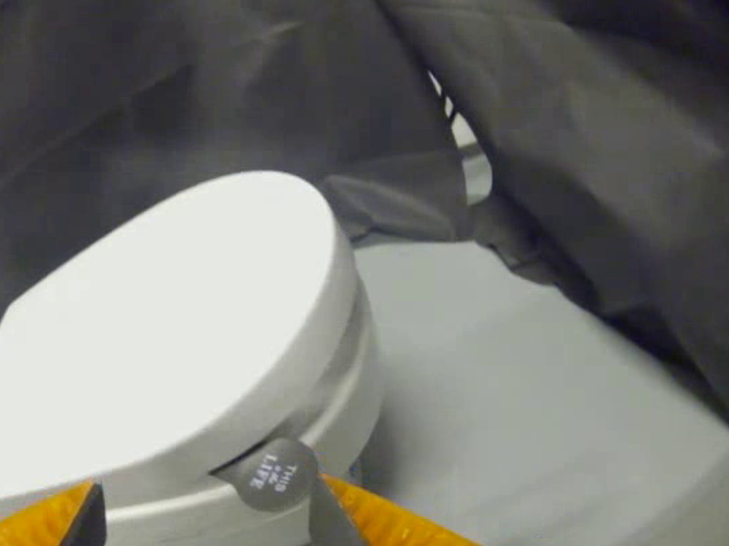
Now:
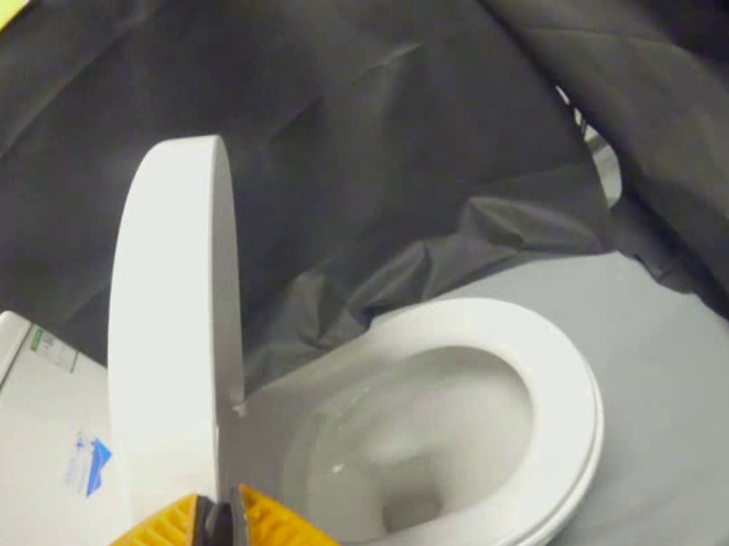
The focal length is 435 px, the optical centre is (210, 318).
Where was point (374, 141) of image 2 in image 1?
[234, 110]
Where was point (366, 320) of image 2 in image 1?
hidden
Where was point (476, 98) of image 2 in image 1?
[346, 78]
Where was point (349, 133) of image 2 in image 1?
[210, 99]
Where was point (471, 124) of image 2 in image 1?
[336, 102]
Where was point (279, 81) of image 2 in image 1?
[153, 43]
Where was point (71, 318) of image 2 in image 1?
out of view
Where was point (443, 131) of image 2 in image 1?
[305, 106]
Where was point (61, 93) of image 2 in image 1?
out of view
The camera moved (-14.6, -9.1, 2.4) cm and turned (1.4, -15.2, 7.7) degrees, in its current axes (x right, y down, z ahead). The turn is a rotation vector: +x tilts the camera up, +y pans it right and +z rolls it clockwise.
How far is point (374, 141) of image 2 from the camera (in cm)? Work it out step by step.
Match in image 1: (234, 110)
Lens distortion: too large to triangulate
Estimated depth ≈ 82.7 cm
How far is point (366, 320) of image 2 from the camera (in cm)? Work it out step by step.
Match in image 1: hidden, so can't triangulate
Estimated depth ≈ 110.6 cm
